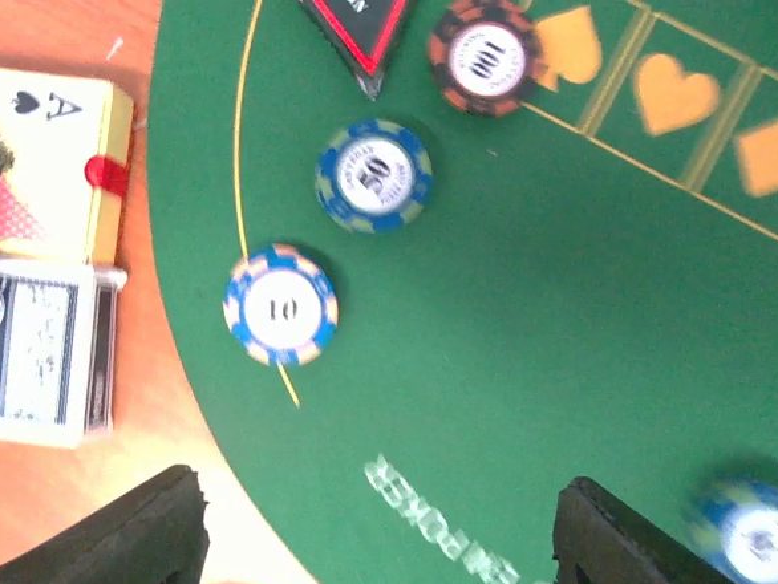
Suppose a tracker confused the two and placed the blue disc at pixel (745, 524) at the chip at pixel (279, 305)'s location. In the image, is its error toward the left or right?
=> left
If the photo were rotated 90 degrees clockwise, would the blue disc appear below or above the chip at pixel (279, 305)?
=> below
